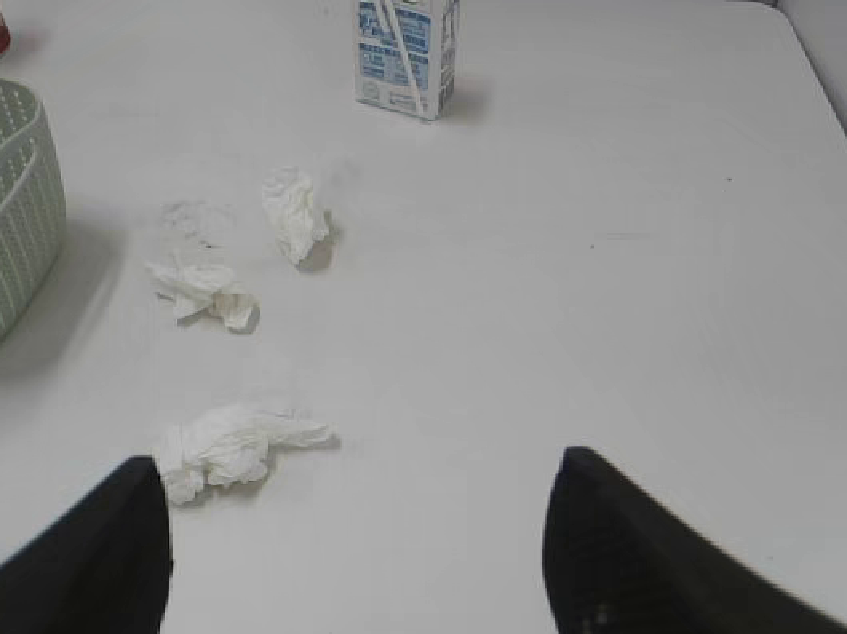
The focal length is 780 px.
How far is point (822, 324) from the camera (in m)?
0.411
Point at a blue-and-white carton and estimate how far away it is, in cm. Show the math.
Location: (408, 56)
Edges: (357, 60), (456, 60)
Apparent size = 456 − 357 = 99 px
Actual size ≈ 6.6 cm
Distance from the camera = focal length × actual size / apparent size = 780 × 6.6 / 99 = 52.0 cm
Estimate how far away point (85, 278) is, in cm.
45.5
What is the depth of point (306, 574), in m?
0.338
